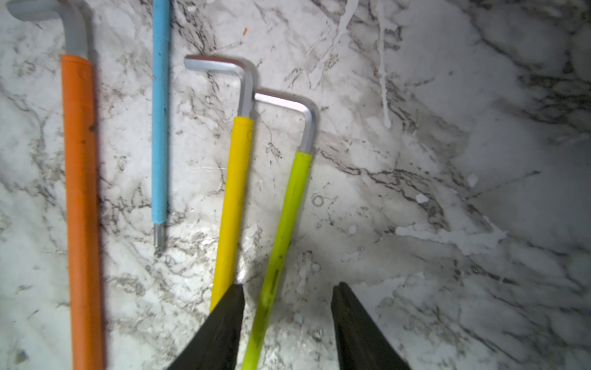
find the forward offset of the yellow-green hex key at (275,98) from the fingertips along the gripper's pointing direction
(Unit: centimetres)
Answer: ~4 centimetres
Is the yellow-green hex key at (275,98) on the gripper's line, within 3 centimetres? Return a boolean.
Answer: False
